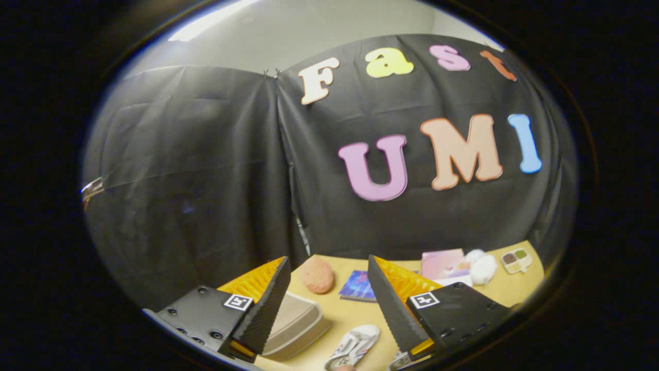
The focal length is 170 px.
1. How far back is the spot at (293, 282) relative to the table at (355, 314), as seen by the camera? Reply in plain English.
9.2 inches more distance.
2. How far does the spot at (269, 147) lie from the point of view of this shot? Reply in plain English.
It's roughly 32.5 inches from the lens.
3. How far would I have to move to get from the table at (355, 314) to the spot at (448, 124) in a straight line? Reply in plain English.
They're about 31.9 inches apart.
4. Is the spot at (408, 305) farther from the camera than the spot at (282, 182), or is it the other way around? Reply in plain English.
Probably the spot at (282, 182).
